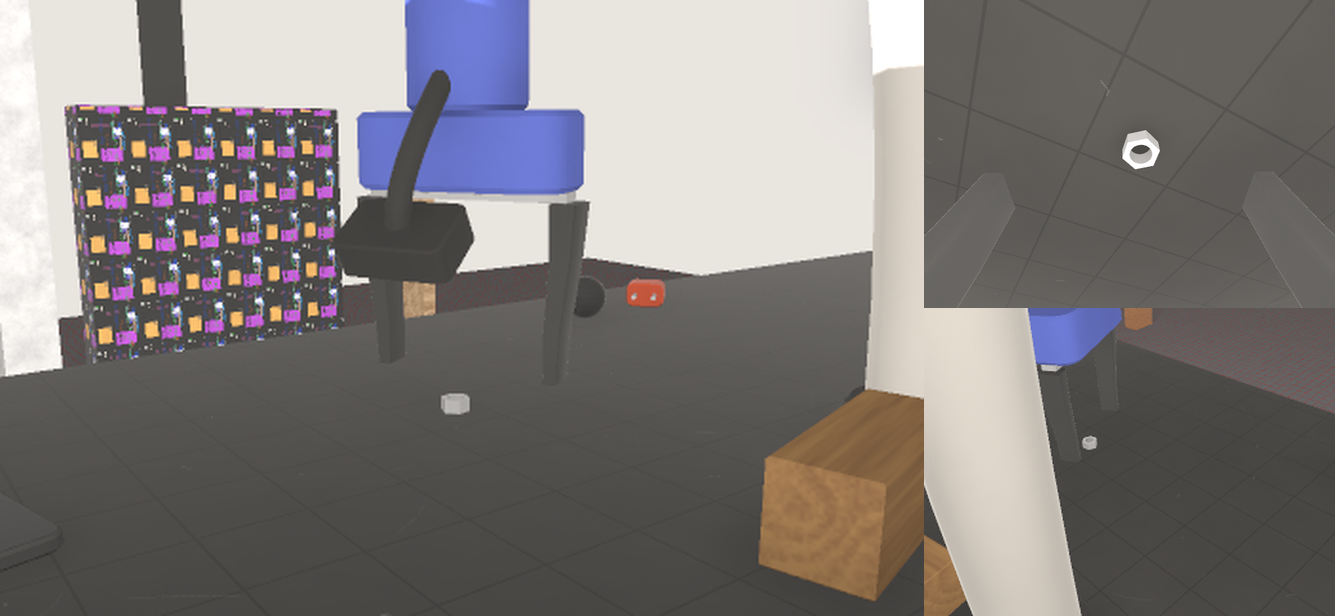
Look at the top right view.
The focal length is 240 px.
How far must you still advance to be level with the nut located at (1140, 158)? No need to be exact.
About 0.02 metres.
